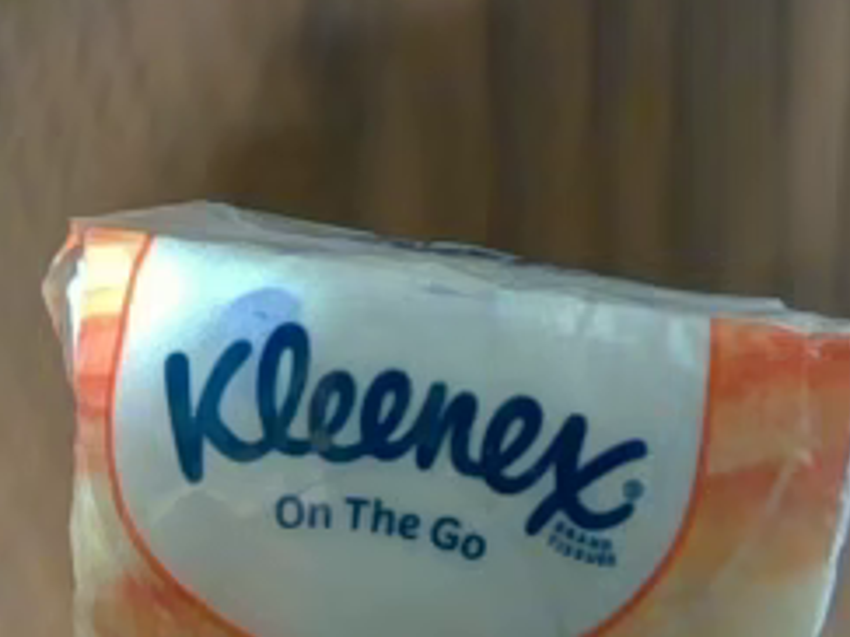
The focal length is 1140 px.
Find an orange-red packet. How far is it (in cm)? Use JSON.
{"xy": [463, 495], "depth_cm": 6.7}
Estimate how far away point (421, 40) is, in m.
0.123
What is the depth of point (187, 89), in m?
0.115
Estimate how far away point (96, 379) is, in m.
0.070
